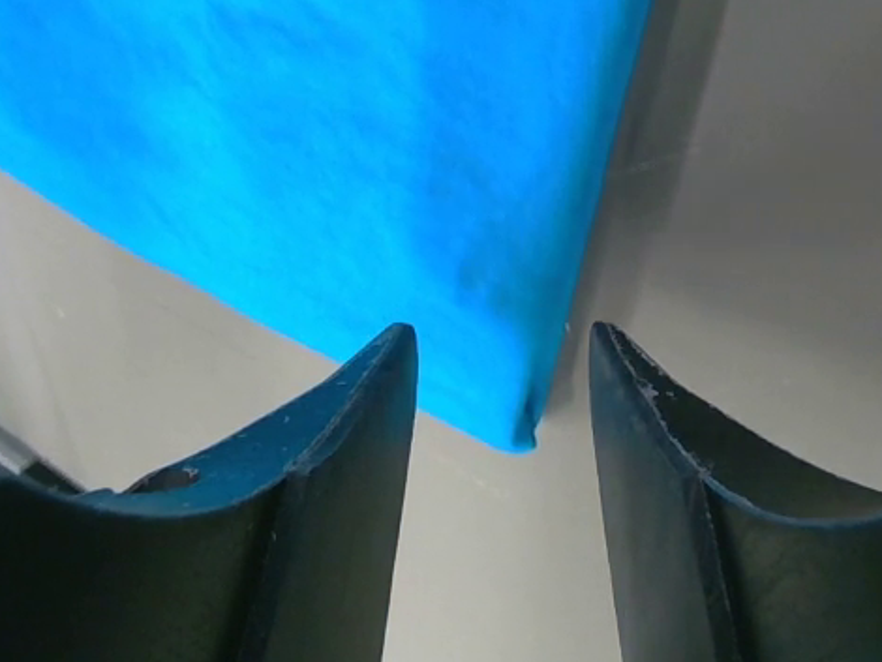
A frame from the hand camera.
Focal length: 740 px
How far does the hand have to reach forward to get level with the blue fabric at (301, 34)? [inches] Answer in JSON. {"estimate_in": 2.1}
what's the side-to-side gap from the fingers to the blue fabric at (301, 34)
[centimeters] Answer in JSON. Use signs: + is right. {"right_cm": -4.2}
